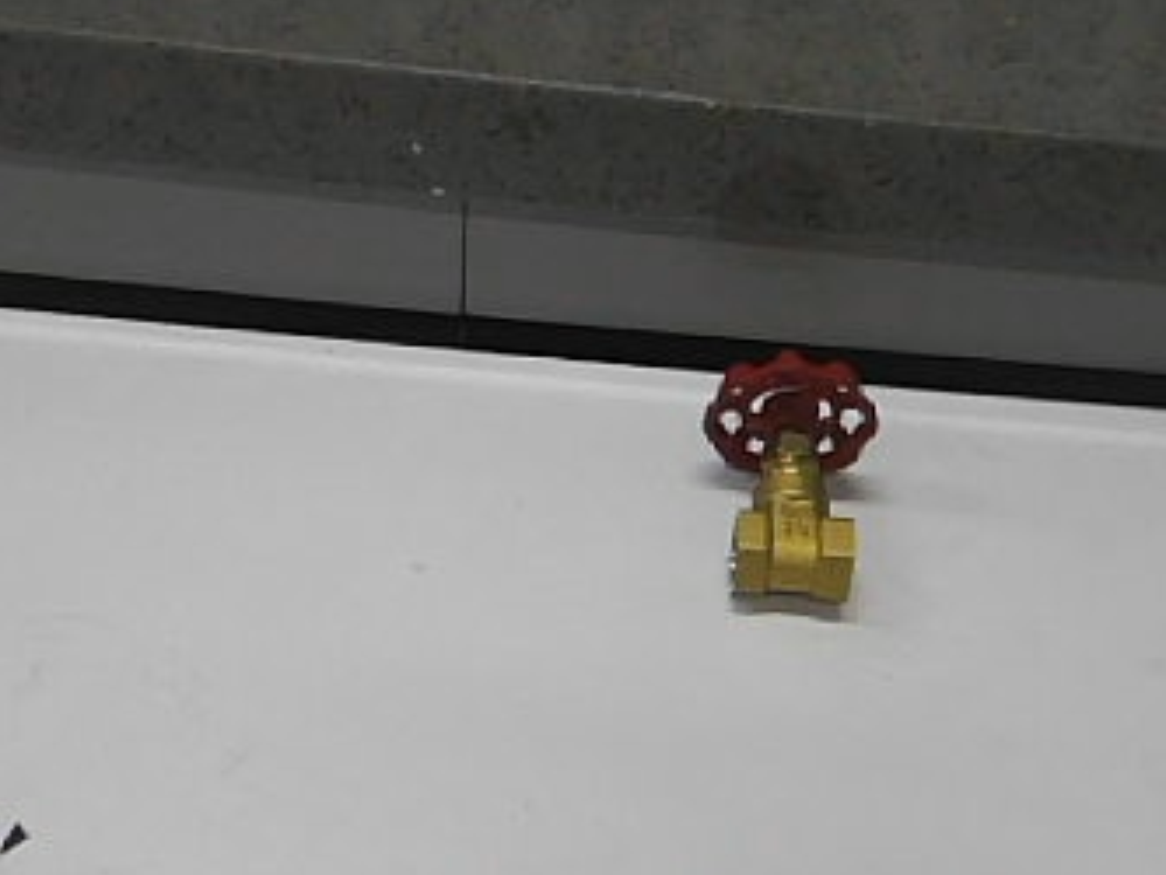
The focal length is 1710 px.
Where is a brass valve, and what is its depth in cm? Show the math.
Position in the image: (789, 418)
Opposite edges: (777, 593), (796, 355)
Span in the image = √((796 − 777)² + (593 − 355)²) = 239 px
Physical span ≈ 7.1 cm
Distance from the camera = focal length × physical span / span in the image = 1710 × 7.1 / 239 = 50.8 cm
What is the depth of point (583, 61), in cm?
52.4
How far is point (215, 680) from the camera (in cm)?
45.2
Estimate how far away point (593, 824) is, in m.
0.43
